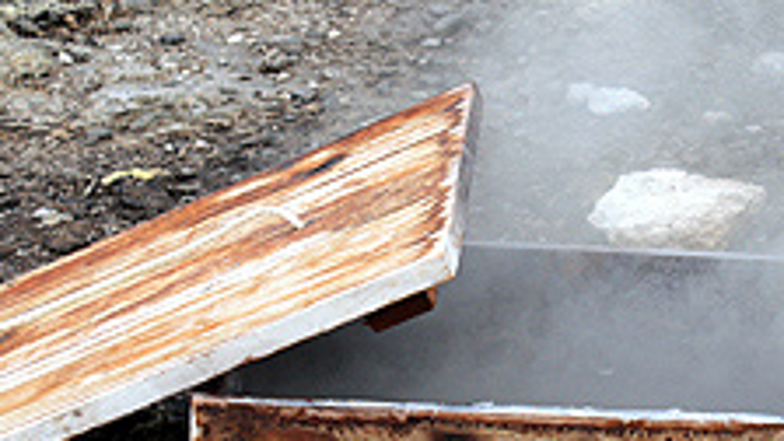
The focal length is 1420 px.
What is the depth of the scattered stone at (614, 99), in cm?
472.7
